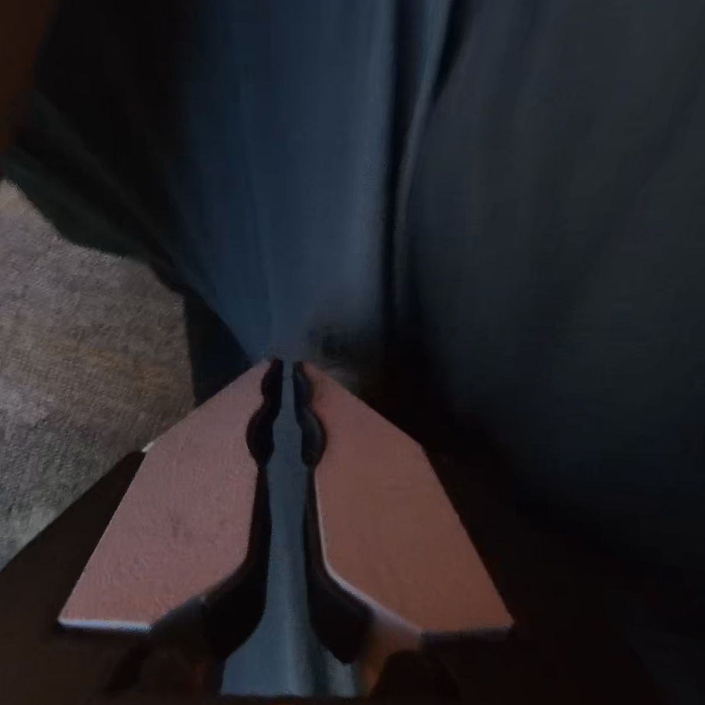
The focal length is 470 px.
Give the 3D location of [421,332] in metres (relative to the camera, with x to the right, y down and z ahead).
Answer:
(0.017, -0.004, 0.130)

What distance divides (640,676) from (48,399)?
2.801 feet

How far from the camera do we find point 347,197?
0.143 meters

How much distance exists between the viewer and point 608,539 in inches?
3.86

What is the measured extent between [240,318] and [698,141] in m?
0.121

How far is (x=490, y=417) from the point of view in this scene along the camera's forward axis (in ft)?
0.385

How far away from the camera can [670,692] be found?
0.093m

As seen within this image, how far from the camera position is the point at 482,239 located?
115 millimetres

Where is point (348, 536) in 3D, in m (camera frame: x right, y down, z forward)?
(-0.001, 0.031, 0.075)

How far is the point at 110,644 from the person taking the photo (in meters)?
0.054

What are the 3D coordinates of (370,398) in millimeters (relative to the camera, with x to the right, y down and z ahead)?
(4, 15, 139)

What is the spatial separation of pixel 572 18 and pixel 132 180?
134 mm

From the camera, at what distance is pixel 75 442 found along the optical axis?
70.5cm

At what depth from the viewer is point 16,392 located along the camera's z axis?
71.6 centimetres

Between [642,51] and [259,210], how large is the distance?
0.100 metres

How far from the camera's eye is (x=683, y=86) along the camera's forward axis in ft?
0.319
